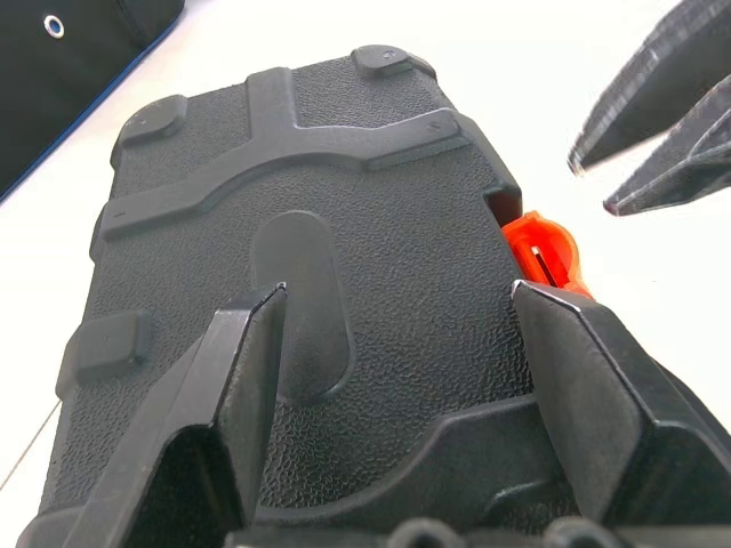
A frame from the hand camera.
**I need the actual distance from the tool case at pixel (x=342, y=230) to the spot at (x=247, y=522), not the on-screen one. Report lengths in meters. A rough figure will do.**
0.08 m

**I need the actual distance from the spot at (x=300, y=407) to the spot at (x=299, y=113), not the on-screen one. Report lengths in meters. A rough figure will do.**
0.11 m

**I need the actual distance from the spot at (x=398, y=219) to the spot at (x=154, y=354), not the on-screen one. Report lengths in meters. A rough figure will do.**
0.07 m

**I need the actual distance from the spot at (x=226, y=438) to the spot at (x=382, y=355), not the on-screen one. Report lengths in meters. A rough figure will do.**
0.05 m

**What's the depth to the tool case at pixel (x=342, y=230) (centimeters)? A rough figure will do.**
13 cm

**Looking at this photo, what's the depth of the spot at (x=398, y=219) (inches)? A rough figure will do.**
5 in

